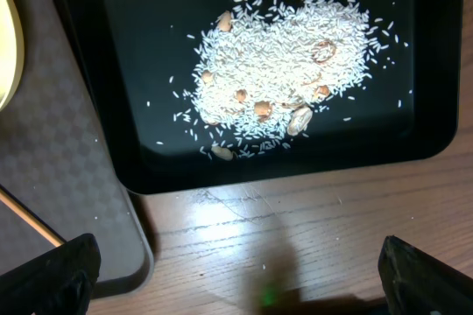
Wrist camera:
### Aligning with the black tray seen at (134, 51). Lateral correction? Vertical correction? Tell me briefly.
4 inches left and 2 inches up, roughly.

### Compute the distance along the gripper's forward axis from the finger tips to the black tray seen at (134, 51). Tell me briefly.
Around 7 inches to go.

